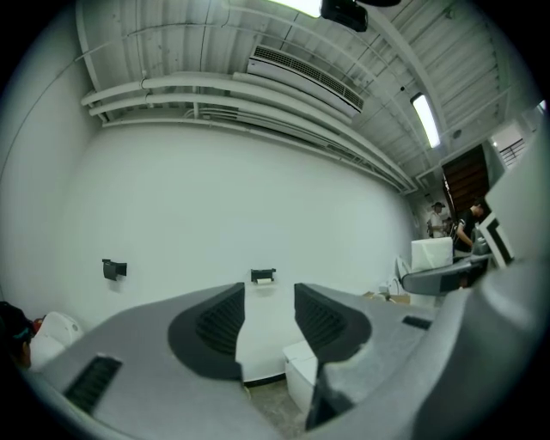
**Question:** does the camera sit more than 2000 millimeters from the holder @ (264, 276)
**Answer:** no

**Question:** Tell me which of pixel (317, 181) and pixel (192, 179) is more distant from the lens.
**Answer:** Pixel (317, 181).

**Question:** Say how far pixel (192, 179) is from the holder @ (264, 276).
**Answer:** About 969 millimeters apart.

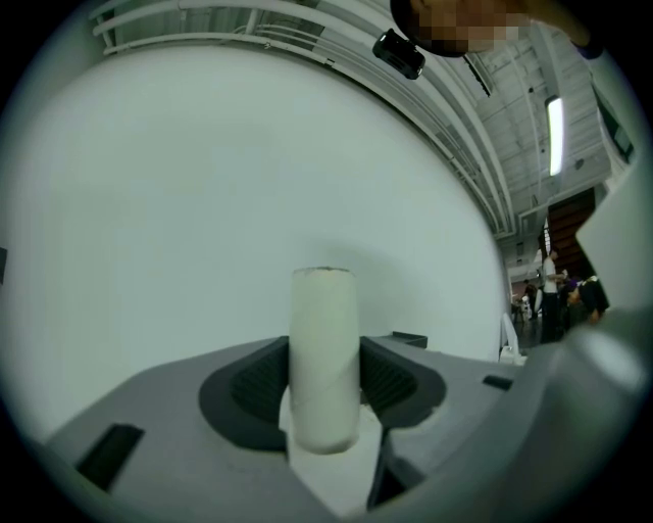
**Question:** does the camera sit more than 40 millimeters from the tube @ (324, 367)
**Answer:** yes

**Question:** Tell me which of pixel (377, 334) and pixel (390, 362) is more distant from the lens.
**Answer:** Pixel (377, 334).

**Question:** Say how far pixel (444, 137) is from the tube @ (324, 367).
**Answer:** About 1874 millimeters apart.

